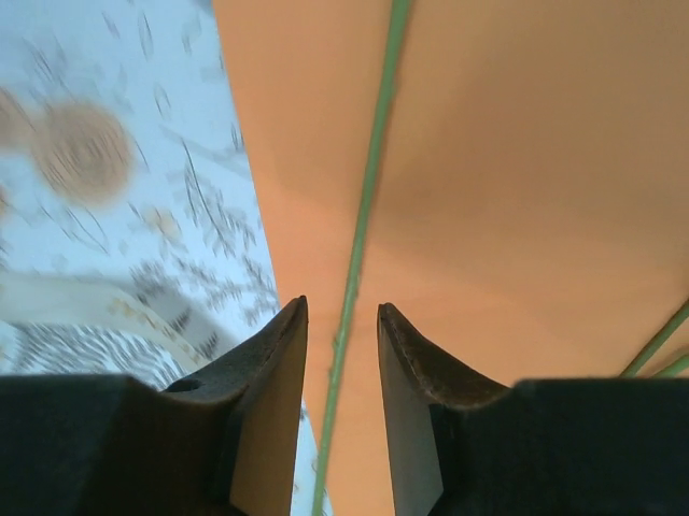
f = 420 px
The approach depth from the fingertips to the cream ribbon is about 3.4 cm.
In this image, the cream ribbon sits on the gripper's left.
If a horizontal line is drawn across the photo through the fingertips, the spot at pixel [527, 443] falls below it.
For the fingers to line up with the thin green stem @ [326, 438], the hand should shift 0.9 cm left.
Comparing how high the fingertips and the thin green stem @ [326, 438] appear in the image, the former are higher.
